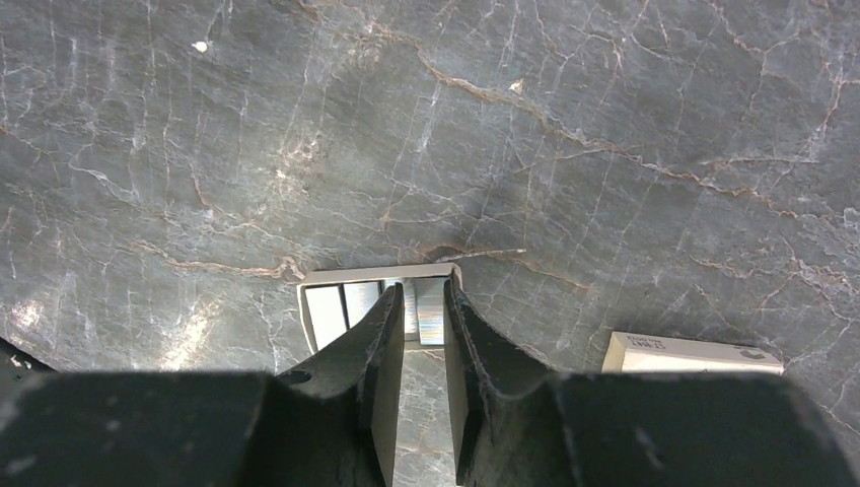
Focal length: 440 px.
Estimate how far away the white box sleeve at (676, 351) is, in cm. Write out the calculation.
Actual size ≈ 5.6 cm
Edges: (607, 351), (770, 353)
Apparent size = √((770 - 607)² + (353 - 351)²) = 163 px
Depth = focal length × actual size / apparent size = 440 × 5.6 / 163 = 15.1 cm
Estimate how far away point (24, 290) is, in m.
0.18
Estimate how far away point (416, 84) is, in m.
0.14
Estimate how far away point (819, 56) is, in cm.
13.2
